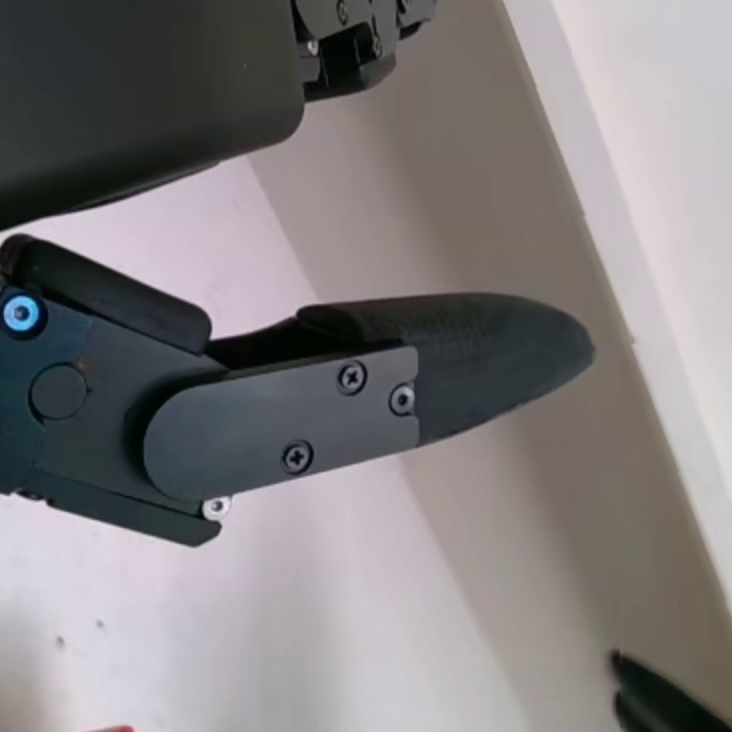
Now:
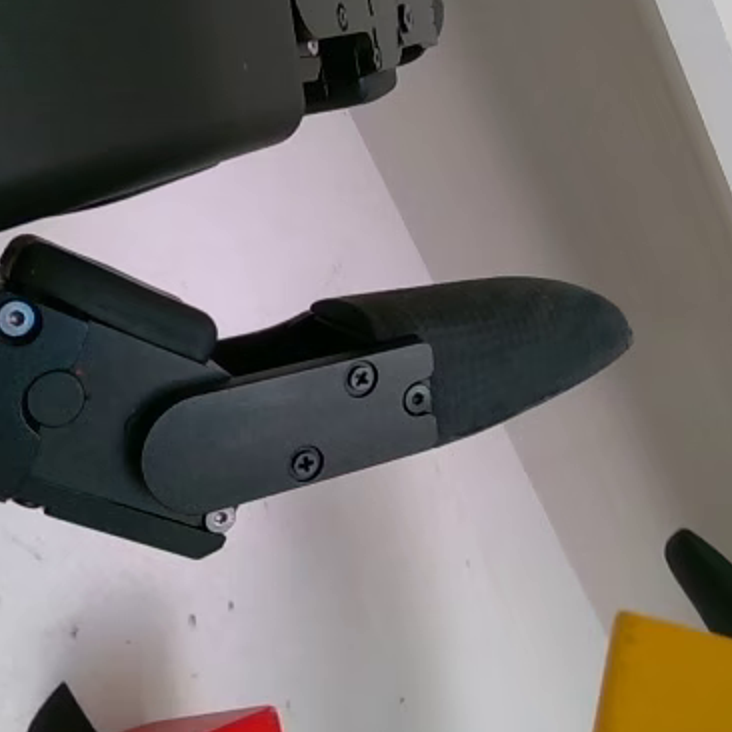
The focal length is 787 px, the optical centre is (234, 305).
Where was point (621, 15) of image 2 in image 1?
[485, 42]
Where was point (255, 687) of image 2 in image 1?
[122, 705]
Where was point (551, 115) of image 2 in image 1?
[424, 132]
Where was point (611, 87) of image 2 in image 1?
[477, 109]
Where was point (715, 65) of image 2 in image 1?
[567, 94]
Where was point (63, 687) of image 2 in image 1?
out of view
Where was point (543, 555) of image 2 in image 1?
[416, 546]
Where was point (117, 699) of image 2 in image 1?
out of view
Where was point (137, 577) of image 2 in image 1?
[3, 606]
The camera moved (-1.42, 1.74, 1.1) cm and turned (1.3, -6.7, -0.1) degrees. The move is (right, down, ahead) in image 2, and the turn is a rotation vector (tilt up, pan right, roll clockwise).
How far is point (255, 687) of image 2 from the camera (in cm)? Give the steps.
In image 1: (122, 705)
Lens distortion: small
With the camera's turn undone = (122, 705) rotated by (-1.3, 6.7, 0.1) degrees = (213, 724)
Disparity in x = 213 - 255 = -42 px
Pixels from centre = 213 - 234 = -21 px
Depth = (focal length · move right - pixels from centre · move ahead) / disparity = (787 · (-1.42) - (-21) · 1.1) / (-42) = (-1117.54 - (-23.1)) / (-42) = -1094.44 / (-42) = 26.1 cm
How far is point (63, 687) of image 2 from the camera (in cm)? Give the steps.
In image 1: out of view, so can't triangulate
Depth ≈ 20.9 cm
